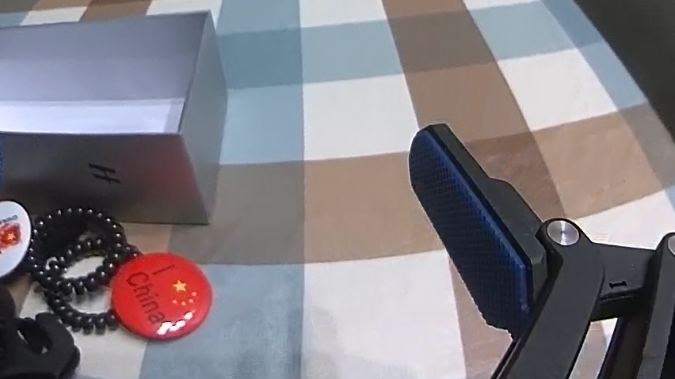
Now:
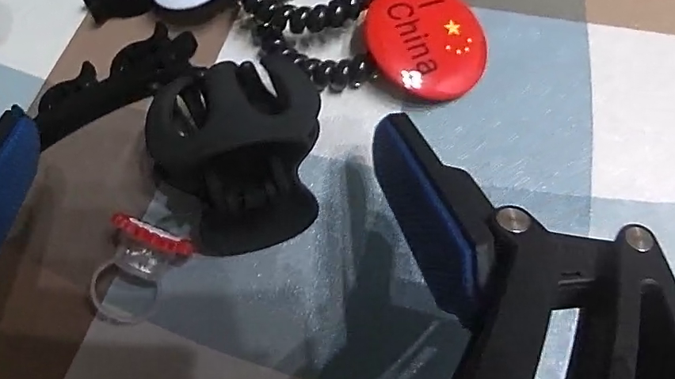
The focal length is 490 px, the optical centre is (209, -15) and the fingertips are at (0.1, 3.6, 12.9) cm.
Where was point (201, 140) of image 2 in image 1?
out of view
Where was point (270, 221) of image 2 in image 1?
out of view
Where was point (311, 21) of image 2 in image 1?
[75, 288]
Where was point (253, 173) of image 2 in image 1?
out of view
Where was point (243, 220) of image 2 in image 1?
out of view
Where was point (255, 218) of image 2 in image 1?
out of view
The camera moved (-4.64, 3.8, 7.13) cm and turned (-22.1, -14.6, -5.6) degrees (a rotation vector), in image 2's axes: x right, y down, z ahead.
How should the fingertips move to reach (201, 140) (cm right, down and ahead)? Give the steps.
In image 1: out of view, so can't triangulate
Estimated depth ≈ 11.3 cm
Right of the camera = (x - centre x) × depth / focal length = (201 - 209) × 11.3 / 490 = -0.2 cm
Down from the camera = (y - centre y) × depth / focal length = (140 - (-15)) × 11.3 / 490 = 3.6 cm
Offset = (right, down, depth) - fingertips = (-0.2, 3.6, 11.3) - (0.1, 3.6, 12.9) = (-0.3, 0.0, -1.6) cm
Between the fingers? yes
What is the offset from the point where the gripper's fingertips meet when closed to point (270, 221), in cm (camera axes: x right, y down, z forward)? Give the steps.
In image 1: out of view, so can't triangulate
Estimated depth ≈ 11.3 cm
Right of the camera ≈ 1.5 cm
Down from the camera ≈ 6.0 cm
Offset = (right, down, depth) - fingertips = (1.5, 6.0, 11.3) - (0.1, 3.6, 12.9) = (1.4, 2.4, -1.6) cm
Between the fingers? no
